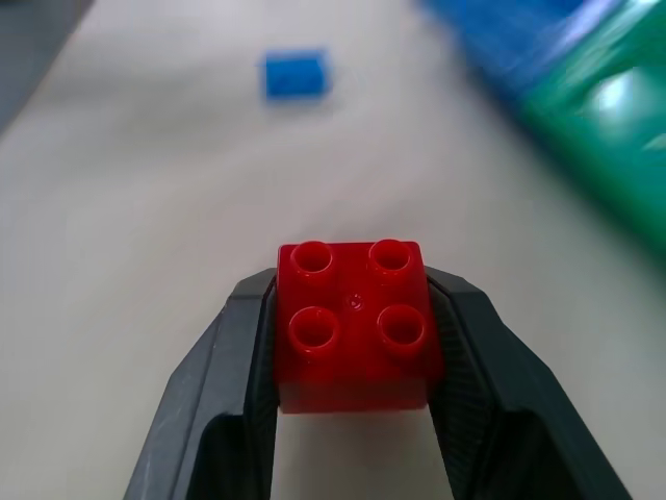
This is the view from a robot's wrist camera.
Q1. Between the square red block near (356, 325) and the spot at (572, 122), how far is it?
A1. 11cm

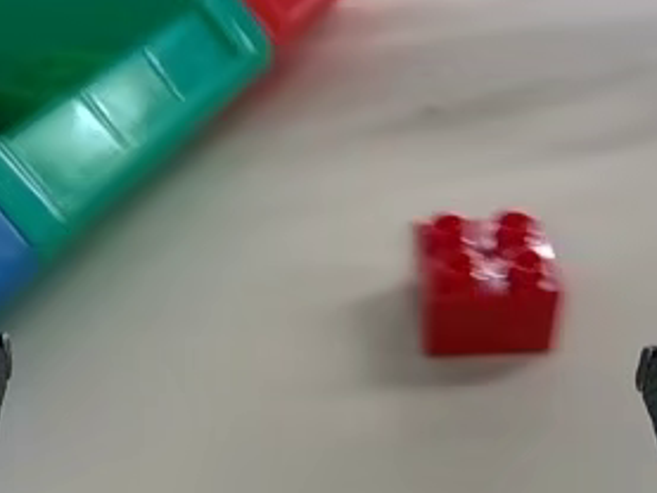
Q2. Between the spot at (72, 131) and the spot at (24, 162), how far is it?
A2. 2cm

